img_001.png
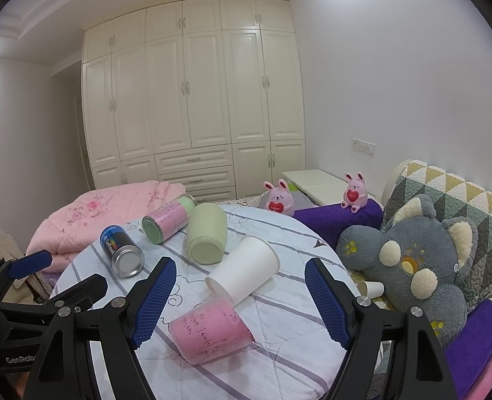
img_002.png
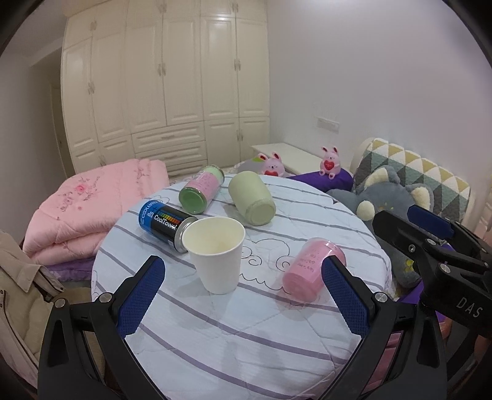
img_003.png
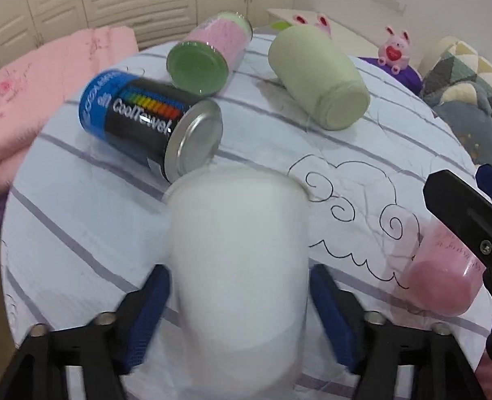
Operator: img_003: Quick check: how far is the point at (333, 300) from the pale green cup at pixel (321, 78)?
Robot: about 7.2 in
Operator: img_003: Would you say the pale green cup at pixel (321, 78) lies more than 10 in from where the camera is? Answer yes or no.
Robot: no
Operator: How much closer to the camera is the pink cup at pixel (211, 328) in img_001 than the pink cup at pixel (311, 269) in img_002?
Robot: 1.6 in
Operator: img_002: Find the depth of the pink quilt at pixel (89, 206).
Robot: about 28.6 in
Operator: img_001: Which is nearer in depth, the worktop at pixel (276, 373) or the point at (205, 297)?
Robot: the worktop at pixel (276, 373)
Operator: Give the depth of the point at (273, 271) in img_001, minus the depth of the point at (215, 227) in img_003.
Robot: 7.2 in
